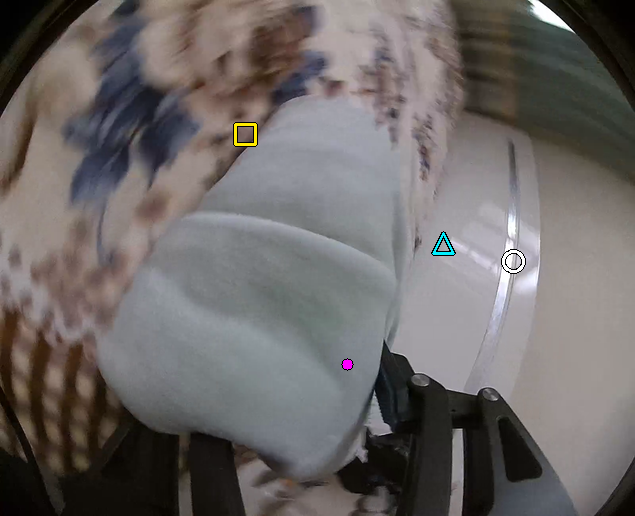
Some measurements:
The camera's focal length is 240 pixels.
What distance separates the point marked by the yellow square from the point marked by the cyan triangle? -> 70.2cm.
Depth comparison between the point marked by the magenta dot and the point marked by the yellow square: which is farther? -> The point marked by the yellow square.
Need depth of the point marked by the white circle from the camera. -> 61.0cm.
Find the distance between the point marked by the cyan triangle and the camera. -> 70.2cm.
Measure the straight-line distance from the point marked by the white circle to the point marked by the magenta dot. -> 82.7cm.
